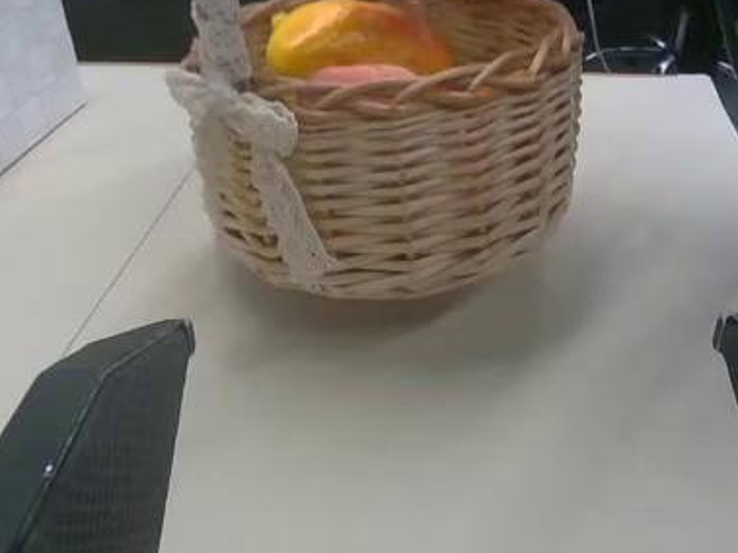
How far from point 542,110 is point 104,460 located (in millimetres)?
303

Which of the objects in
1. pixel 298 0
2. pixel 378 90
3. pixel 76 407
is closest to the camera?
pixel 76 407

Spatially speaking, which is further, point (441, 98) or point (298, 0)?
point (298, 0)

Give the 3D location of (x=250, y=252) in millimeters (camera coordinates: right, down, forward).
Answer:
(-58, -12, 372)

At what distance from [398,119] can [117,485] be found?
25.4 centimetres

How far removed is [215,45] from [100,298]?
209 millimetres

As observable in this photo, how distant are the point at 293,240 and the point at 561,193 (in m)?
0.139

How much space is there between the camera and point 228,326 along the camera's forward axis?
406 millimetres

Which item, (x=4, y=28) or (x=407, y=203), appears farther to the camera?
(x=4, y=28)

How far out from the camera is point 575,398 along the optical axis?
1.158 feet

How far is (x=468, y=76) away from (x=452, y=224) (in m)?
0.064

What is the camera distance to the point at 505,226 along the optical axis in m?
0.359

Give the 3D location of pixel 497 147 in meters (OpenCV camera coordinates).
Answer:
(0.055, -0.056, 0.333)

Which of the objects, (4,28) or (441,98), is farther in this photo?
(4,28)

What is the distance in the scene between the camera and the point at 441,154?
1.058ft

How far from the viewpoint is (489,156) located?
33.3 centimetres

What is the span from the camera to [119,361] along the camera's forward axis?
0.078m

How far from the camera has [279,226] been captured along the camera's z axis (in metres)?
0.337

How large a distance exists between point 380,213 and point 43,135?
1.420 ft

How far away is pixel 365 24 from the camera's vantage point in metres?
0.394

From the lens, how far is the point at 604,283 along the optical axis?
0.428 metres

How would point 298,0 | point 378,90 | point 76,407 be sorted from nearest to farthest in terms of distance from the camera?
point 76,407, point 378,90, point 298,0

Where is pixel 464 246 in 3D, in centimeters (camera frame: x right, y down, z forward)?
(4.3, -1.4, 35.2)
